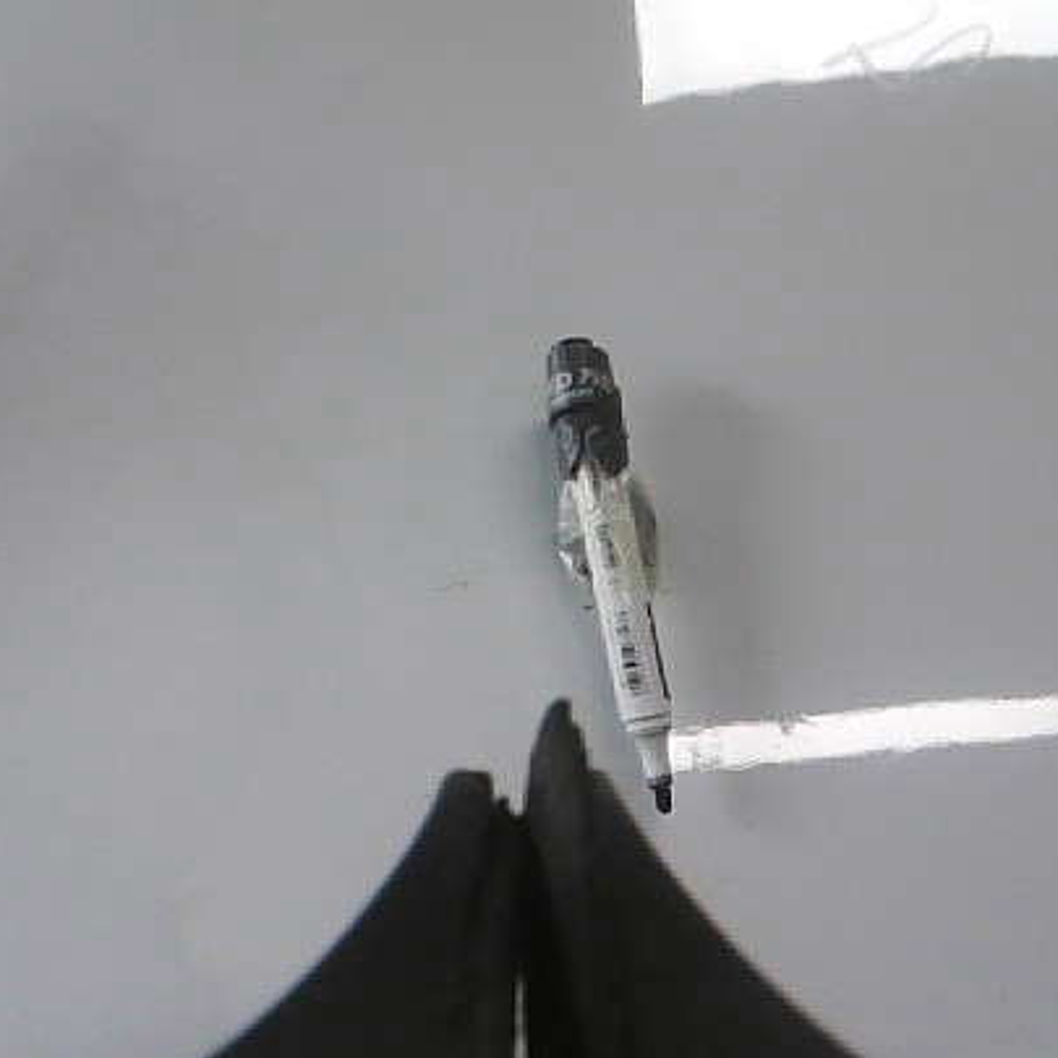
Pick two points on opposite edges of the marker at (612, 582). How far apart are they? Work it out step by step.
Real size ≈ 12.3 cm
Endpoints: (574, 341), (643, 769)
Size in pixels = √((643 − 574)² + (769 − 341)²) = 434 px
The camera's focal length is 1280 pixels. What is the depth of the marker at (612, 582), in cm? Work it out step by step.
Depth = focal length × real size ÷ size in pixels = 1280 × 12.3 ÷ 434 = 36.3 cm
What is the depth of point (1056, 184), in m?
0.40
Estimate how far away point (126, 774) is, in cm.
37.4
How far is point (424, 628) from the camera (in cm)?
37.9
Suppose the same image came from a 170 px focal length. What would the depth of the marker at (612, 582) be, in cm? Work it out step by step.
Depth = focal length × real size ÷ size in pixels = 170 × 12.3 ÷ 434 = 4.8 cm
